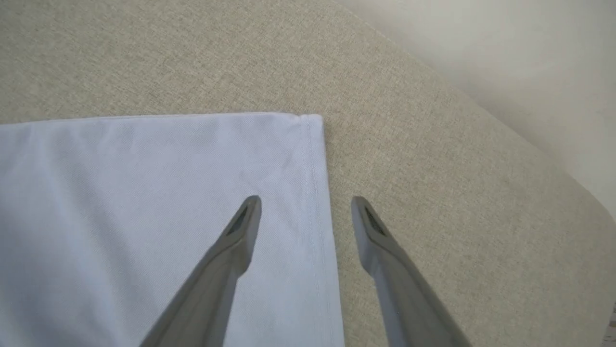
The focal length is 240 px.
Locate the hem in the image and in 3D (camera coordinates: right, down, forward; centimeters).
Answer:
[320,202], at (1.1, 2.2, 17.8)

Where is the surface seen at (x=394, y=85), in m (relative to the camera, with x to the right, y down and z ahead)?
(0.078, -0.077, 0.211)

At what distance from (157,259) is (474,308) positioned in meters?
0.251

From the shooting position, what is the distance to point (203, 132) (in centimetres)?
16.8

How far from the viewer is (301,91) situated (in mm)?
189

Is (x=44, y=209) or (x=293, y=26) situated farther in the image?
(x=293, y=26)

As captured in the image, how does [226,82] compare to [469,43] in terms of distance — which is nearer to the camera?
[226,82]

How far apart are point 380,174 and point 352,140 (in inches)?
1.42

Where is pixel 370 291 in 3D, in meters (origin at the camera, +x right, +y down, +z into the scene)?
(0.049, 0.090, 0.179)

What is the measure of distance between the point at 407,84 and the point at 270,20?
5.19 inches

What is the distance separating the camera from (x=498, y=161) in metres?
0.227

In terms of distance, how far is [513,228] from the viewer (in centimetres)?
21.7

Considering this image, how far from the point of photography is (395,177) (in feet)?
0.641

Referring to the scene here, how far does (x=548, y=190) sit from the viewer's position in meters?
0.237

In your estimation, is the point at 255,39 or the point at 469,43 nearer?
the point at 255,39

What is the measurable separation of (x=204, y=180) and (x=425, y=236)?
177mm

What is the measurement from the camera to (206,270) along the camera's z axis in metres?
0.068

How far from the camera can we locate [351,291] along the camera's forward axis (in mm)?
176
